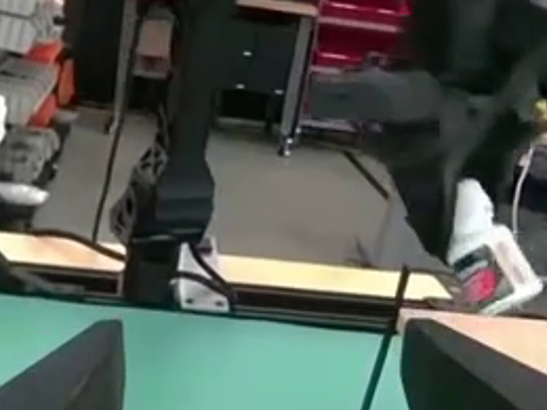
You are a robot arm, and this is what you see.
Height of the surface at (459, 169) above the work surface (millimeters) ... 272
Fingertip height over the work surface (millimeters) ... 305
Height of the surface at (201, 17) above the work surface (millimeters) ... 295
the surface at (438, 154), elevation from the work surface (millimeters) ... 280
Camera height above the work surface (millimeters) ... 364
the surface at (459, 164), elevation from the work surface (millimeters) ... 275
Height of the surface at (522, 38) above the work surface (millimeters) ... 339
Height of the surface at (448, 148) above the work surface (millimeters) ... 284
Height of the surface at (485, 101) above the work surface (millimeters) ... 308
